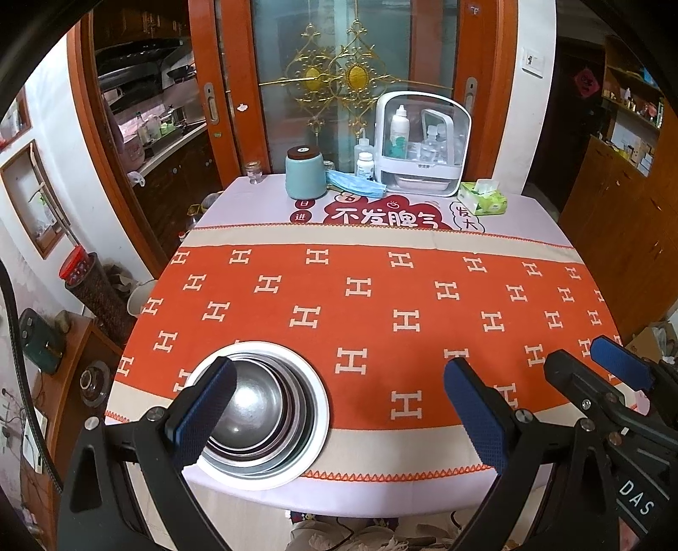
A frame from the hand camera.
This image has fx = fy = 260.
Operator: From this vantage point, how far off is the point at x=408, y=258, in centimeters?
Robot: 53.3
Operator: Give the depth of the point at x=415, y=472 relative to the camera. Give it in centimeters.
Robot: 27.3
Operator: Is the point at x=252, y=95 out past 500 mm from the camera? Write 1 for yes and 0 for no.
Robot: 1
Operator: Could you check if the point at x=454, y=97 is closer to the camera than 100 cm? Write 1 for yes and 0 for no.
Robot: 1
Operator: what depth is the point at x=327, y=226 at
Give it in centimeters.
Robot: 61.2
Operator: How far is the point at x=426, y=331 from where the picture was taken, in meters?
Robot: 0.419
